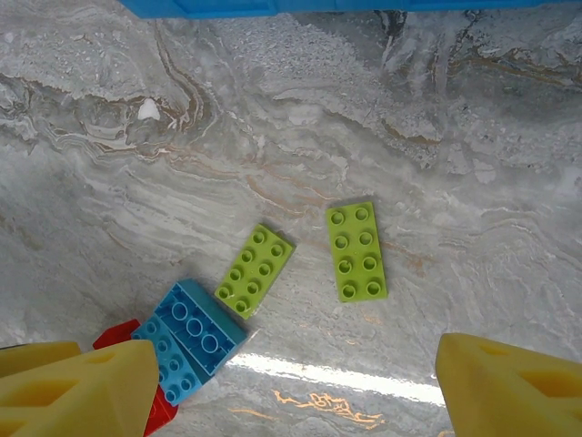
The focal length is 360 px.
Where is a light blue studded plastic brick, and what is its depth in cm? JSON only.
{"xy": [205, 330], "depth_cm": 25.1}
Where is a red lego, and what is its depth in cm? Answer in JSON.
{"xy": [162, 413], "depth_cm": 25.6}
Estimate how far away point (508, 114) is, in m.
0.22
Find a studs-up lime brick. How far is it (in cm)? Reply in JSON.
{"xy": [356, 252], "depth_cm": 23.3}
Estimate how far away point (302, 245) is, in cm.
25.4
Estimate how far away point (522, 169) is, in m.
0.22
